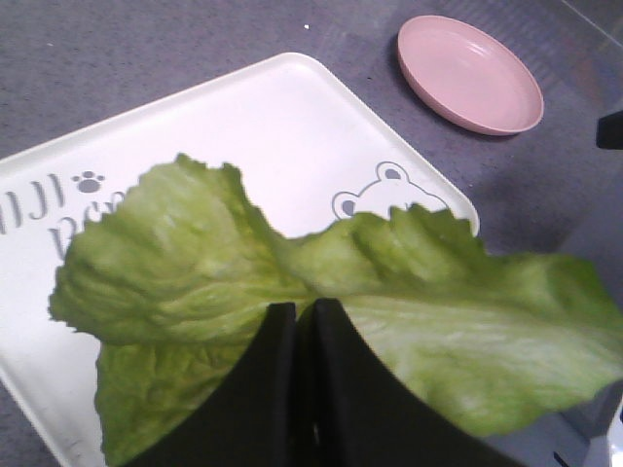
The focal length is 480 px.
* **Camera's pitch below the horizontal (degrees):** 53
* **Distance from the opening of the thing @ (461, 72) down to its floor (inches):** 0.8
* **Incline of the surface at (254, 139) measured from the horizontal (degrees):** 1
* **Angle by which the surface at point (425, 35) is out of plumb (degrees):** 64
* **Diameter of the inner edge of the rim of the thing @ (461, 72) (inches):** 7.2
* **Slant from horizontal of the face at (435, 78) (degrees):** 4
